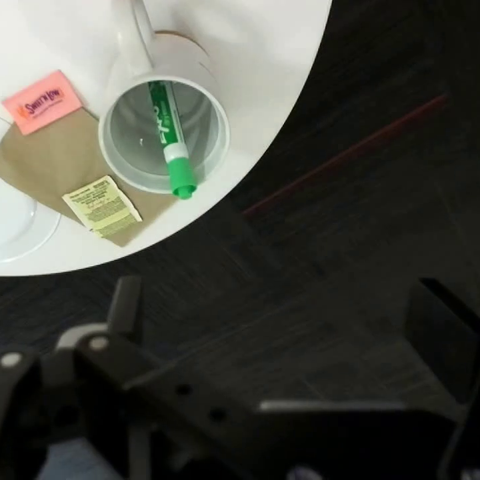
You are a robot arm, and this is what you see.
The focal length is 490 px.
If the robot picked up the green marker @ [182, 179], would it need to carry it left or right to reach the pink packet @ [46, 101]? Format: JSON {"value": "left"}
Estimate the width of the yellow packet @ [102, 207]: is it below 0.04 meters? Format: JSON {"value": false}
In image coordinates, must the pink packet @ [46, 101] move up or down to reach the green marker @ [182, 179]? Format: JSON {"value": "down"}
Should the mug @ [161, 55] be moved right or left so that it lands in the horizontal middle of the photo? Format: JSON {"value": "right"}
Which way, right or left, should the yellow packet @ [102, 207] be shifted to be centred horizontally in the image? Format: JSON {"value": "right"}
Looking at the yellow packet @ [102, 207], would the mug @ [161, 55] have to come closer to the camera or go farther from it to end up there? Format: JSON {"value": "farther"}
